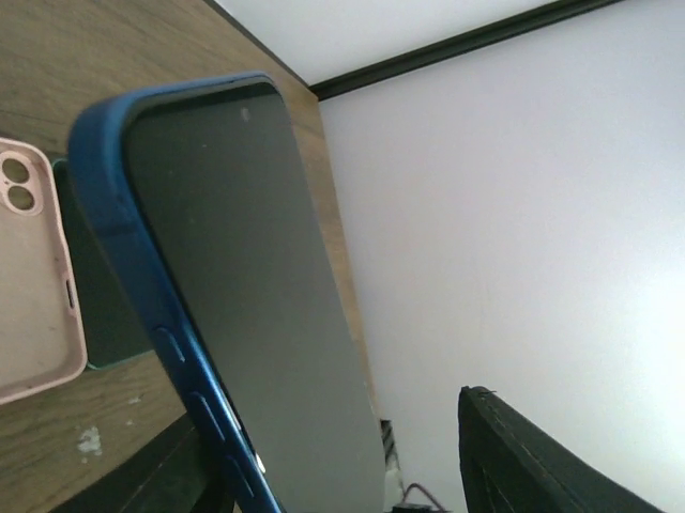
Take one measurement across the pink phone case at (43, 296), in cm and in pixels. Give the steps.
Real size ≈ 14.9 cm
Opposite edges: (43, 154), (43, 389)
Size in pixels = 389 - 154 = 235 px
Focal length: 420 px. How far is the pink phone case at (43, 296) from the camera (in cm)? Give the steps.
Distance = focal length × real size / size in pixels = 420 × 14.9 / 235 = 26.6 cm
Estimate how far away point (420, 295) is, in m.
0.874
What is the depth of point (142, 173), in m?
0.056
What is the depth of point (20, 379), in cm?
24.0
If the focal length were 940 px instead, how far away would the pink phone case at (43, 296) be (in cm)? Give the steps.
Distance = focal length × real size / size in pixels = 940 × 14.9 / 235 = 59.6 cm
